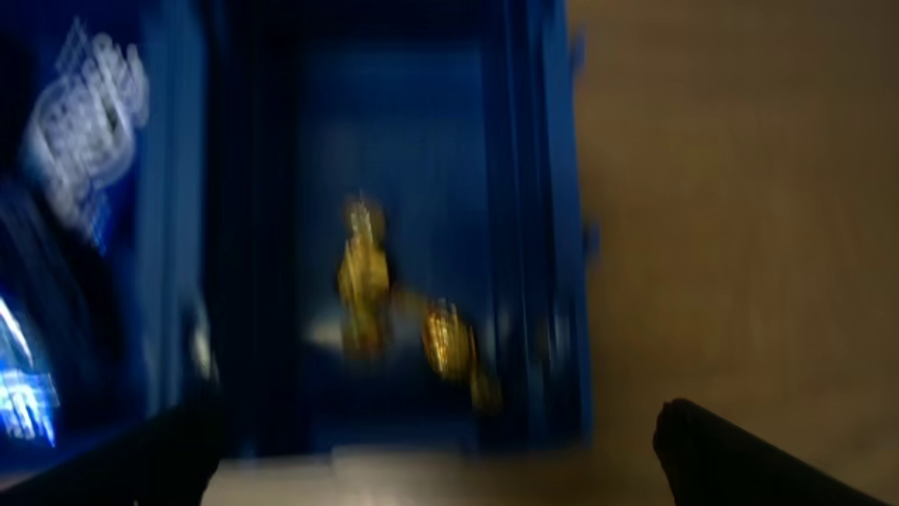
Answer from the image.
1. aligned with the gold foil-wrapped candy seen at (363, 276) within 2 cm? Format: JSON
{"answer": false}
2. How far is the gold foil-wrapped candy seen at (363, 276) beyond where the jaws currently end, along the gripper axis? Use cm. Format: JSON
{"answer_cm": 7.9}
